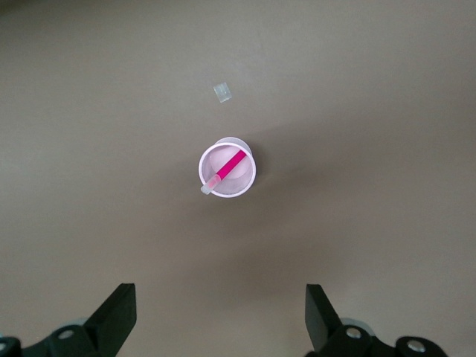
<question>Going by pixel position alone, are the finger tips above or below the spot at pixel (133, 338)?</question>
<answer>In the frame, the finger tips are above the spot at pixel (133, 338).</answer>
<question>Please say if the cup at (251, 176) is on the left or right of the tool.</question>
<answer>Going by the photo, right.</answer>
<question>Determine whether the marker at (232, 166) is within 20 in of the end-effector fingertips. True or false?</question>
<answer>true</answer>
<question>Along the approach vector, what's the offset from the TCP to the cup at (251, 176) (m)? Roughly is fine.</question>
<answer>0.31 m along the approach axis.</answer>
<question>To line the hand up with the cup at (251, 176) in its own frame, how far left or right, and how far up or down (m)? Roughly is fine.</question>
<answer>You'd move 0.03 m right and 0.04 m up.</answer>
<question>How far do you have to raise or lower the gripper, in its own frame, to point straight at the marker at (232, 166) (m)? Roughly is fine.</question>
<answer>It's 0.06 m up.</answer>
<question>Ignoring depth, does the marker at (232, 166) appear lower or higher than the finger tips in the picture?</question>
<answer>In the picture, the marker at (232, 166) appears higher than the finger tips.</answer>
